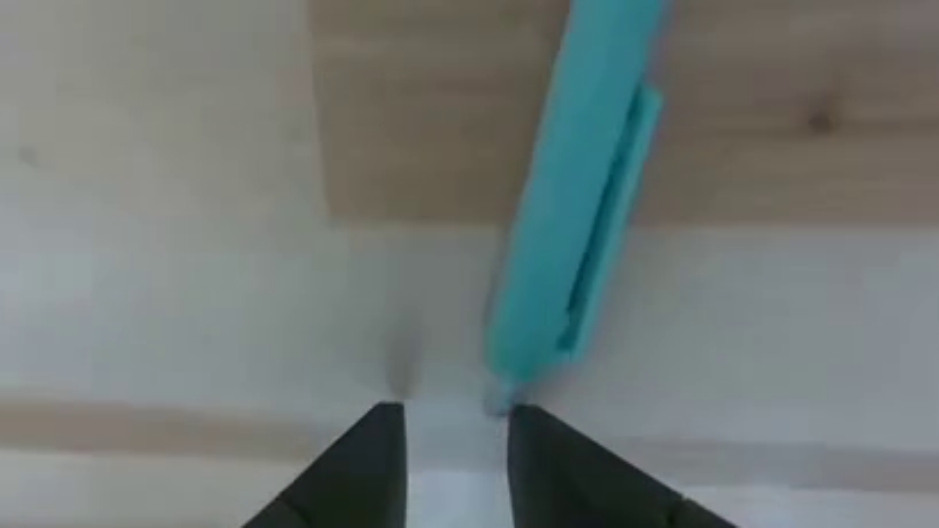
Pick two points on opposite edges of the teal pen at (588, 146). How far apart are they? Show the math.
Actual span ≈ 1.3 cm
Edges: (538, 133), (645, 161)
Span in the image = sqrt((645 - 538)^2 + (161 - 133)^2) = 111 px
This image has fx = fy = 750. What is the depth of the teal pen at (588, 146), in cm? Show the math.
Depth = focal length * actual span / span in the image = 750 * 1.3 / 111 = 8.8 cm
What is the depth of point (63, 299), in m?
0.113
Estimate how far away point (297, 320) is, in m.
0.109
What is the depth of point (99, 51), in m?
0.092
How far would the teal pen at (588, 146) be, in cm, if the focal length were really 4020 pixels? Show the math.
Depth = focal length * actual span / span in the image = 4020 * 1.3 / 111 = 47.1 cm
